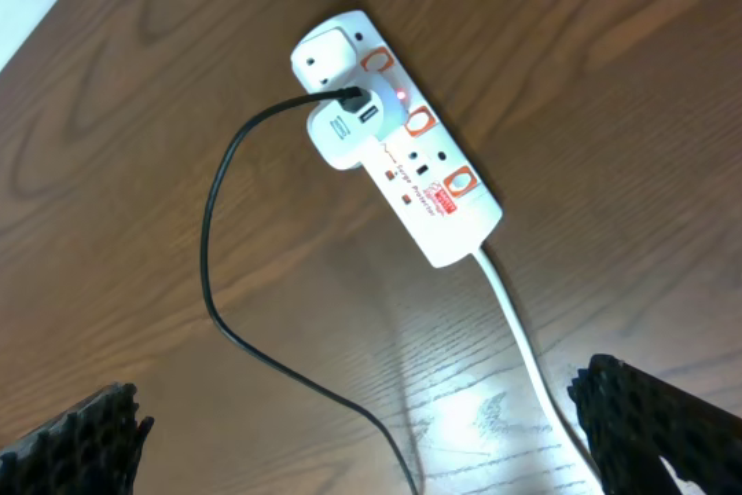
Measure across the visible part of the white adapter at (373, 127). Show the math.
Actual size ≈ 20.5 cm
Edges: (308, 34), (464, 256)
Size in the image = √((464 - 308)² + (256 - 34)²) = 271 px
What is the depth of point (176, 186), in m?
0.431
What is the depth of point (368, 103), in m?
0.303
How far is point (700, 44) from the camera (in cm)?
29.1
